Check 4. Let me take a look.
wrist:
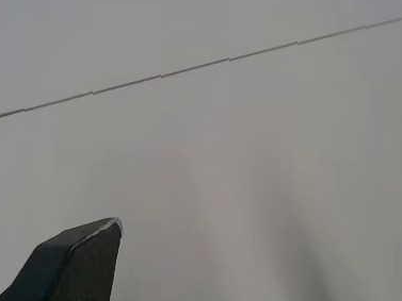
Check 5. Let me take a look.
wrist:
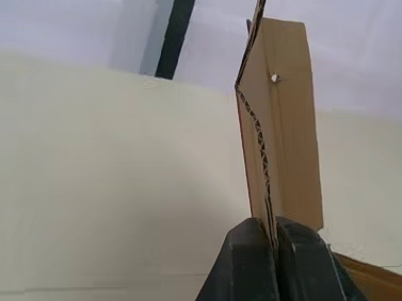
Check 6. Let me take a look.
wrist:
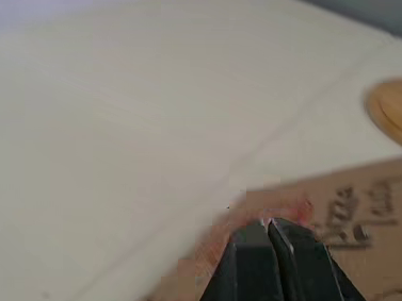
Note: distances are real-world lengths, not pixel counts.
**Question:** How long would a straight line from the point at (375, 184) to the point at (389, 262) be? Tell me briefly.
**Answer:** ~2.1 inches

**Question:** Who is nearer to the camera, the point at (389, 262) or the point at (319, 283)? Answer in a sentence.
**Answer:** The point at (319, 283) is nearer.

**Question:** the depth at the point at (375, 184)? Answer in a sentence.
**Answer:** Its depth is about 6.7 inches.

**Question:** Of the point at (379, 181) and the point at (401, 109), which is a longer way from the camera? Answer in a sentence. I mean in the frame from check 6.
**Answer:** The more distant is the point at (401, 109).

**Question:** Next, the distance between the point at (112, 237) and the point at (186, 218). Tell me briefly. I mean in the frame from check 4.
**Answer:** Somewhere around 4.1 inches.

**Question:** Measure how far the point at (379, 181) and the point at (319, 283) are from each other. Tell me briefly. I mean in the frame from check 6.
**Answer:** About 4.8 inches apart.

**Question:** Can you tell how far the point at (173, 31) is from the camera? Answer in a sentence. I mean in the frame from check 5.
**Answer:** That's 29.8 inches.

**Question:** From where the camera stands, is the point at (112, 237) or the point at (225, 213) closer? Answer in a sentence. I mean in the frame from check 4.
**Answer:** The point at (112, 237) is closer.

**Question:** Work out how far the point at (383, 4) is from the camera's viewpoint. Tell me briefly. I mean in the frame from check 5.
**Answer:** 32.1 inches.

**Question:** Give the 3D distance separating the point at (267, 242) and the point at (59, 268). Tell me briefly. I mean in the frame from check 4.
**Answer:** Around 5.0 inches.

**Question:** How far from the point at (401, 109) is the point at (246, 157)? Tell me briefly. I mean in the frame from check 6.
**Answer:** About 9.1 inches apart.

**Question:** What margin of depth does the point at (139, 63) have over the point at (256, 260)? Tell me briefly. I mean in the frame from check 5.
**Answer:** Close to 28.0 inches.

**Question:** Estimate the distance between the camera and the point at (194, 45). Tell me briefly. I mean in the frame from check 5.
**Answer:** Approximately 31.2 inches.

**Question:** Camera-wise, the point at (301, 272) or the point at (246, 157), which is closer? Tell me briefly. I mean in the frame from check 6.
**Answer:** The point at (301, 272), I think.

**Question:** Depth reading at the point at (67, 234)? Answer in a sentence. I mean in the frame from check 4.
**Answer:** I'd estimate 3.3 inches.

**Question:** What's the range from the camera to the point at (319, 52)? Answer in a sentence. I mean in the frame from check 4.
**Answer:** The point at (319, 52) sits about 10.8 inches away.

